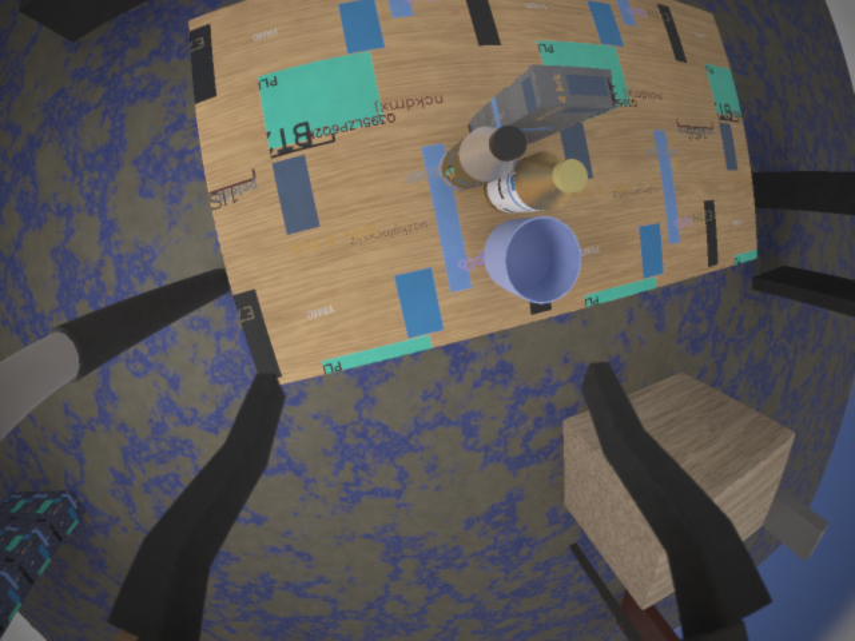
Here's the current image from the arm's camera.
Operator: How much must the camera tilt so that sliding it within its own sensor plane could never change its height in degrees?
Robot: 17
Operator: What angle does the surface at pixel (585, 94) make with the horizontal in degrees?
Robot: 0
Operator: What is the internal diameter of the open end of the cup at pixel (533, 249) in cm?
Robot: 9.6
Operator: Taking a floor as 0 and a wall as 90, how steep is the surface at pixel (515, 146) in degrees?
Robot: 0
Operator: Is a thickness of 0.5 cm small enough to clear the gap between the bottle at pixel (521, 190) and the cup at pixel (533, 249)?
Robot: Yes
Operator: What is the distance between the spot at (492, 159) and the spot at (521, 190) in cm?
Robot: 5.6
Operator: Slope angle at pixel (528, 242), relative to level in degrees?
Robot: 0
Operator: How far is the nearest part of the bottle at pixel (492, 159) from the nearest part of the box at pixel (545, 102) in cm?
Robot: 0.7
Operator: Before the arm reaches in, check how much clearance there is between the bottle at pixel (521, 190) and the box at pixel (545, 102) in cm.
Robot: 2.9
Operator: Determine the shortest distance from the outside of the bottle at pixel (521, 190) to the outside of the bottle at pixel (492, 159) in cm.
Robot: 0.8
